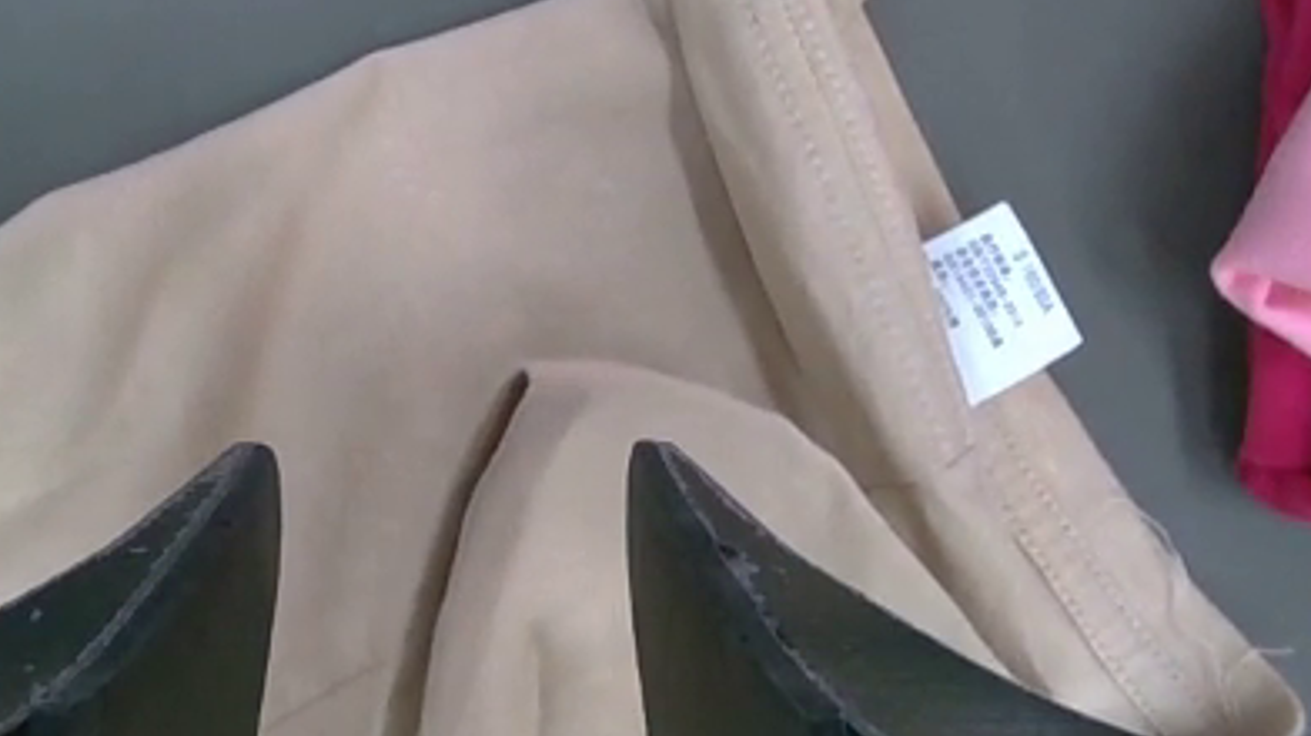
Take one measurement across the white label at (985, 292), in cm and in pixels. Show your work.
Actual span ~ 3.0 cm
Endpoints: (952, 229), (1030, 377)
Span in pixels = sqrt((1030 - 952)**2 + (377 - 229)**2) = 167 px
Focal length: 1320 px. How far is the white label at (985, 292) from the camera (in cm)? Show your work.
Distance = focal length * actual span / span in pixels = 1320 * 3.0 / 167 = 23.7 cm
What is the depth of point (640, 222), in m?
0.240
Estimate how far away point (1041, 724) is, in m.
0.075
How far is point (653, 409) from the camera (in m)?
0.216
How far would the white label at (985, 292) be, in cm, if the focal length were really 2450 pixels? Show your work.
Distance = focal length * actual span / span in pixels = 2450 * 3.0 / 167 = 44.0 cm
